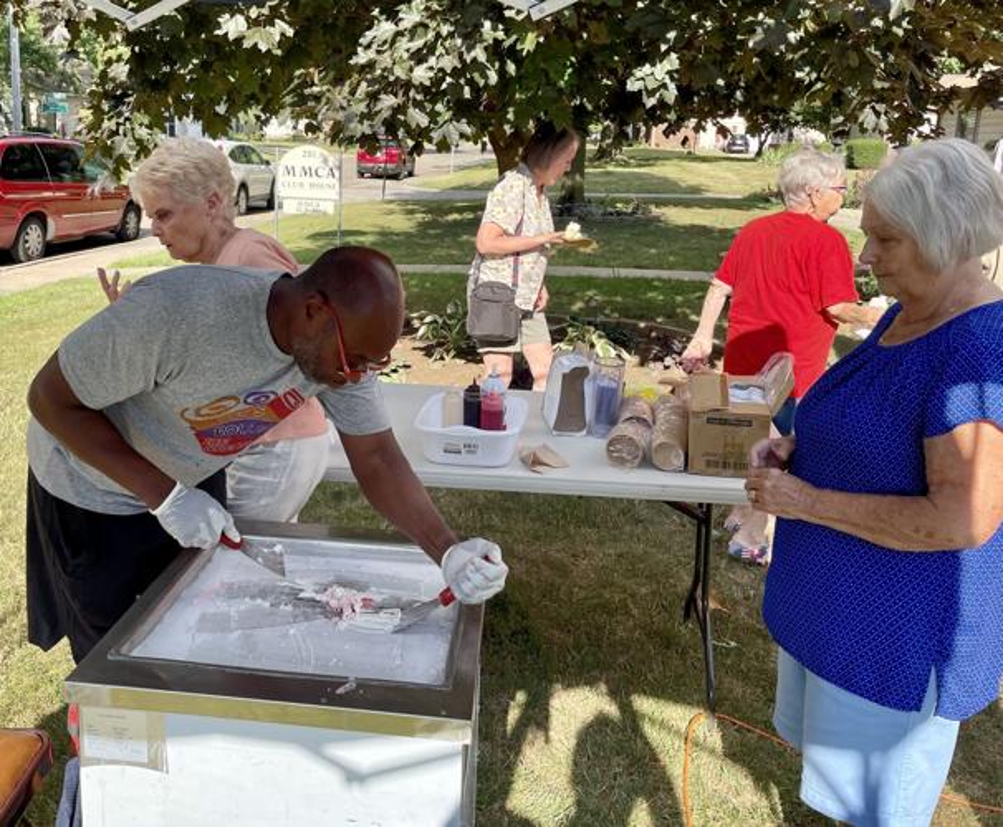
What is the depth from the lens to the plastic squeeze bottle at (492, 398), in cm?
269.9
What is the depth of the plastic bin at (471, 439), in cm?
266.8
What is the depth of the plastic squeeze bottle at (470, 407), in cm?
272.1
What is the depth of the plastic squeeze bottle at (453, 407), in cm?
279.1
